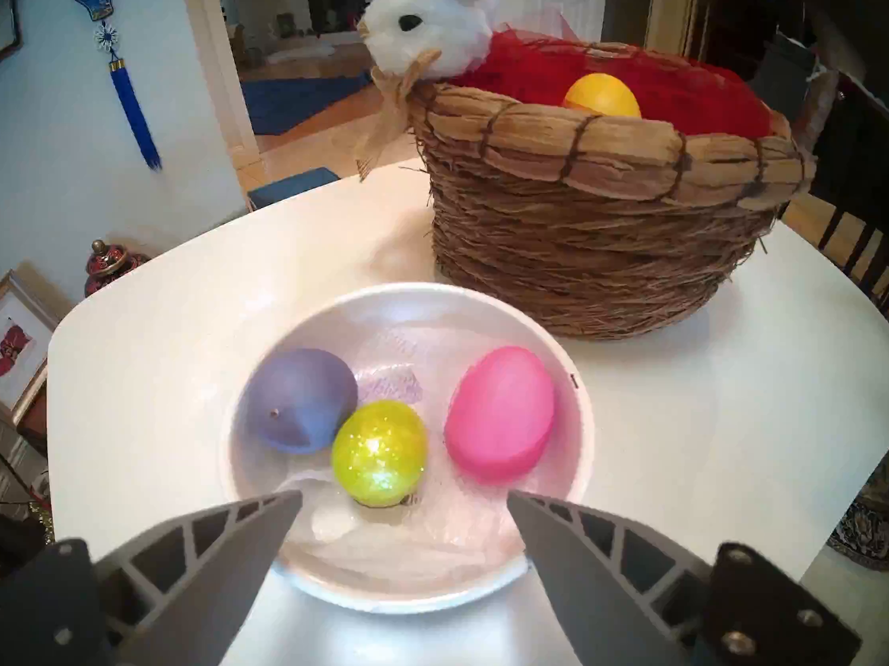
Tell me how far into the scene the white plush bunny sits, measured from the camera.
About 14.9 centimeters.

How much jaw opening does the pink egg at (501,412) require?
About 3.7 centimeters.

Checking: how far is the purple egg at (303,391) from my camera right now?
About 14.1 centimeters.

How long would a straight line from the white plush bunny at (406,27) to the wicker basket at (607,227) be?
About 12.7 centimeters.

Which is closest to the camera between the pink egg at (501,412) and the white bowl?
The pink egg.

